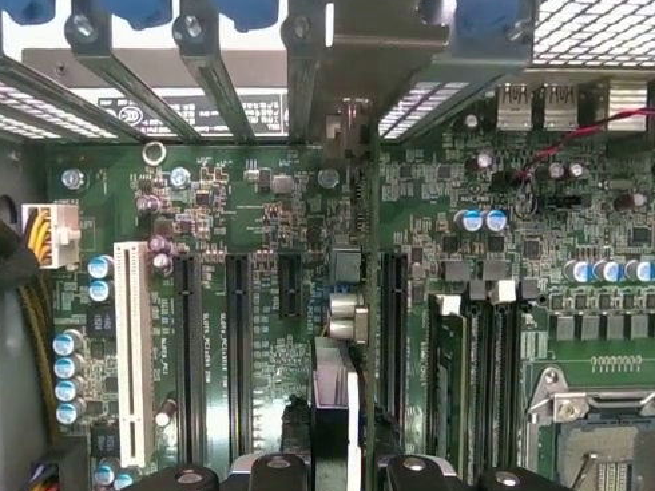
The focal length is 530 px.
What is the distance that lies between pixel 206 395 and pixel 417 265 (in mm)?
100

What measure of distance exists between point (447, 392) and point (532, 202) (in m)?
0.083

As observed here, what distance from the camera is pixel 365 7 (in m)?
0.099

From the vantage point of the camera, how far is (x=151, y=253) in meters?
0.203

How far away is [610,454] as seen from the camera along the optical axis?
0.221 m

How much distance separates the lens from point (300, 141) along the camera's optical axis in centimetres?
20.2

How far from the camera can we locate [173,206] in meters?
0.207

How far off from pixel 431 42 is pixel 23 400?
0.190 meters

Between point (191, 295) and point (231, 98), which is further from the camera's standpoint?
point (191, 295)

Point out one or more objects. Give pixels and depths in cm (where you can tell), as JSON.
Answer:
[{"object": "green motherboard", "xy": [580, 268], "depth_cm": 21.1}, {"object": "gpu", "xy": [336, 400]}]

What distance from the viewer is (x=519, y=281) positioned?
0.662ft

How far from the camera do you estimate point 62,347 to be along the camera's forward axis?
19.7 cm

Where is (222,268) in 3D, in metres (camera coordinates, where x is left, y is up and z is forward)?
(0.042, -0.009, 0.209)

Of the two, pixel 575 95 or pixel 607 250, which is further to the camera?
pixel 607 250

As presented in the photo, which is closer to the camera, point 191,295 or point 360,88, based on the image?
point 360,88

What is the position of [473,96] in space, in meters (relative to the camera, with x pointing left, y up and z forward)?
(-0.036, 0.037, 0.133)

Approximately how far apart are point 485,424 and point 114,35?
0.196m

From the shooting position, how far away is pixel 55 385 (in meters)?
0.205
